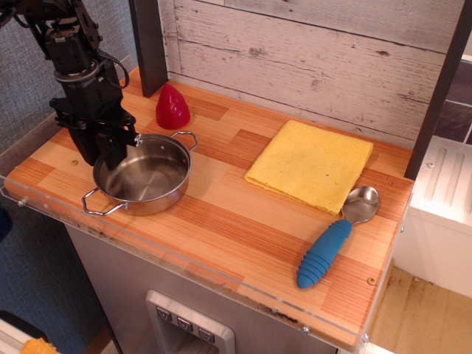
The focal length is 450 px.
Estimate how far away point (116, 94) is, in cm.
44.4
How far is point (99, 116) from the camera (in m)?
0.427
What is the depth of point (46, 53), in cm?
39.4
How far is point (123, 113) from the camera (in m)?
0.427
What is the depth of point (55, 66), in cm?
39.4
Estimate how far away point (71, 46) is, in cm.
38.2
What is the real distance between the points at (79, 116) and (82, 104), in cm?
1.7
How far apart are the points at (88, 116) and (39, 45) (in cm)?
7.5
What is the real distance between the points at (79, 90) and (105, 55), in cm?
4.4
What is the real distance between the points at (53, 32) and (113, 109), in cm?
8.5
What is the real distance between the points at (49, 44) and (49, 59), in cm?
2.4
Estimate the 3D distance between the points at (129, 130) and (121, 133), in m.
0.012
